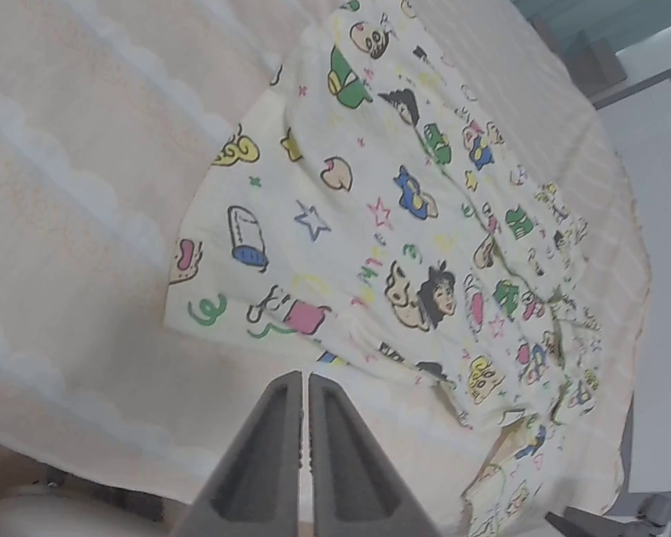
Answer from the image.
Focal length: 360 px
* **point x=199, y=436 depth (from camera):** 16.6 centimeters
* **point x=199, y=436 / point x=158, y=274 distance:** 8.2 centimeters
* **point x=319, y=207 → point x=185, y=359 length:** 11.5 centimeters
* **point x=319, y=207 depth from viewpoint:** 21.7 centimeters
